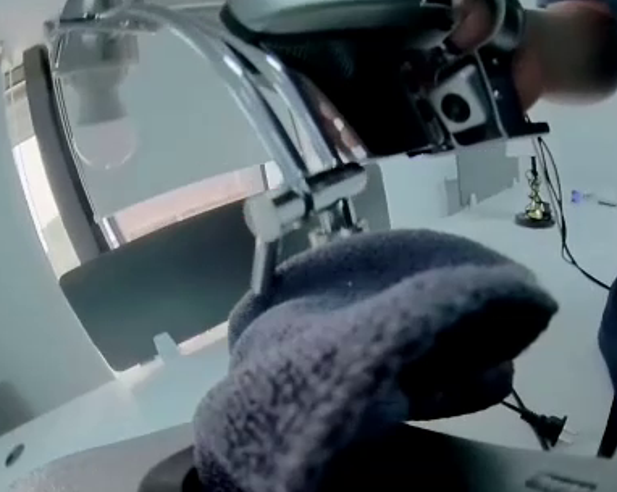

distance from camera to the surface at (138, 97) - 588 millimeters
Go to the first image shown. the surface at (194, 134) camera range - 682 millimeters
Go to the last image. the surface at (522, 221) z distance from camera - 612 millimeters
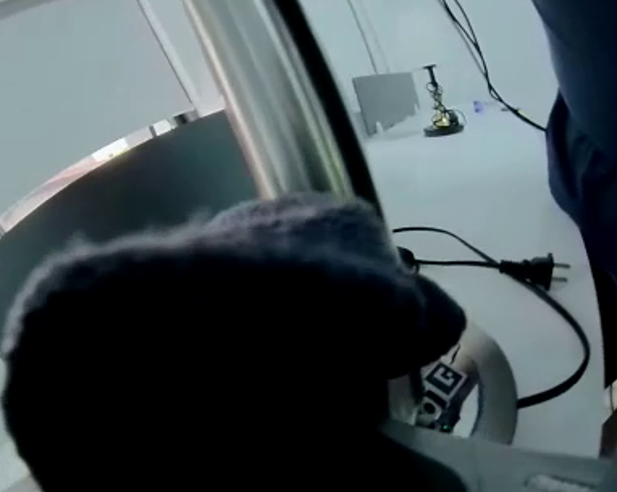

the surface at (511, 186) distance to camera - 326 millimeters
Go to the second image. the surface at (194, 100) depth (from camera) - 715 millimeters
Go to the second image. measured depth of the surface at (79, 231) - 314 millimeters
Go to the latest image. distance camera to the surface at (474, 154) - 484 millimeters
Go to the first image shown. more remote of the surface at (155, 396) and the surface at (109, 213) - the surface at (109, 213)
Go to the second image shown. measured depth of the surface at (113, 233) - 357 millimeters
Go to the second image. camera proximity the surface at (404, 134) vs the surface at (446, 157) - the surface at (446, 157)
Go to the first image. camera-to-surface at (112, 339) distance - 378 millimeters
